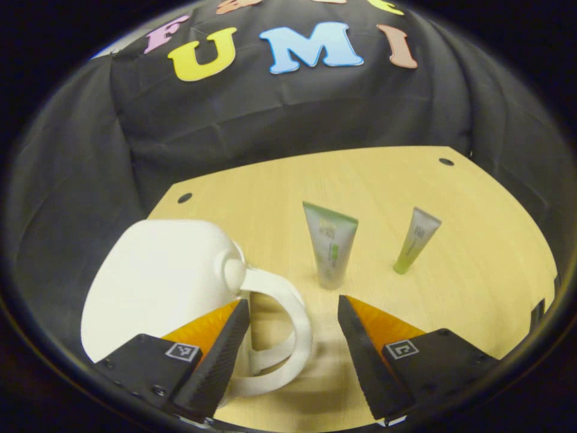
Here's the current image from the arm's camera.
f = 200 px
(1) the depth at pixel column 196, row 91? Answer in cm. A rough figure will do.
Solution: roughly 67 centimeters
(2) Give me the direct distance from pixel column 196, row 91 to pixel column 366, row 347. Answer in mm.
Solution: roughly 1103 millimeters
